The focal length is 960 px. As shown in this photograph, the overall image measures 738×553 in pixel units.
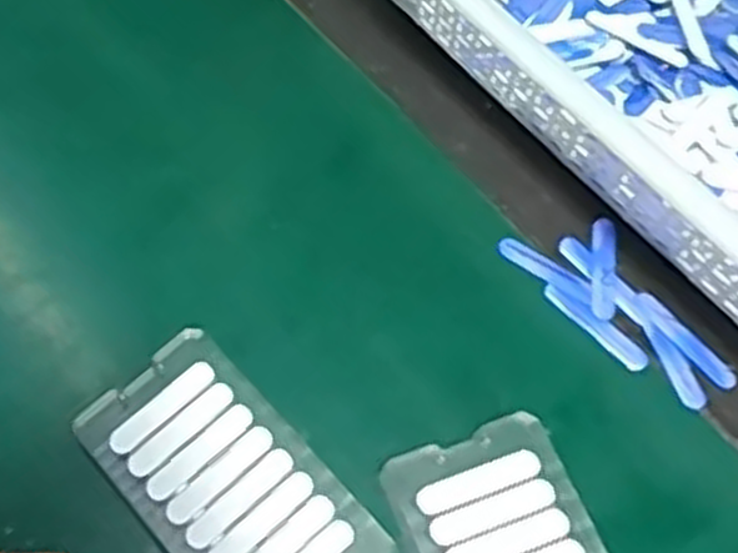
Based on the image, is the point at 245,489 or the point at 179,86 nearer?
the point at 245,489

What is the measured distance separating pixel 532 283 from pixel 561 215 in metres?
0.040

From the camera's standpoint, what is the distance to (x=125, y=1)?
1.578 feet

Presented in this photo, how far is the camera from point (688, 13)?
50.0cm

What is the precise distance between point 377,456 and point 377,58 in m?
0.202

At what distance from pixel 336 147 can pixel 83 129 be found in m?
0.123

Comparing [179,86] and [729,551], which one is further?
[179,86]

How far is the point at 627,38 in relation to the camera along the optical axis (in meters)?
0.486

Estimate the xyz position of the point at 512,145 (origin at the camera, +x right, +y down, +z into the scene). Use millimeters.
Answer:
(69, -65, 478)

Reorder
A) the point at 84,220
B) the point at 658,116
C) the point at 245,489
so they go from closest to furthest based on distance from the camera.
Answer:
1. the point at 245,489
2. the point at 84,220
3. the point at 658,116

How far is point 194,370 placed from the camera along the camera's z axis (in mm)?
400

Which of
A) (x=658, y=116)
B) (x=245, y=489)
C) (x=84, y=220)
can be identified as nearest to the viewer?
(x=245, y=489)

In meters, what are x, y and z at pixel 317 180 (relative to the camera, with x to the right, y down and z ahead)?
(-0.025, -0.046, 0.456)

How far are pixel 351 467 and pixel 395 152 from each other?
152 mm

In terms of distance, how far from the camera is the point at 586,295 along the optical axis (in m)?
0.447

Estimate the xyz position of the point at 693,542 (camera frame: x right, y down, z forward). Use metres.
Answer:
(0.126, 0.103, 0.416)

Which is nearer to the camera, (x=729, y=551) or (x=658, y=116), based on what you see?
(x=729, y=551)

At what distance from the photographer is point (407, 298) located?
1.443ft

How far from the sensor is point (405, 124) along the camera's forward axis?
0.475 m

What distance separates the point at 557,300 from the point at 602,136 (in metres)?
0.078

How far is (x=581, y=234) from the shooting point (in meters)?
0.462

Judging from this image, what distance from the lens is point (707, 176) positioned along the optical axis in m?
0.469

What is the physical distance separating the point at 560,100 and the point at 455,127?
0.166ft
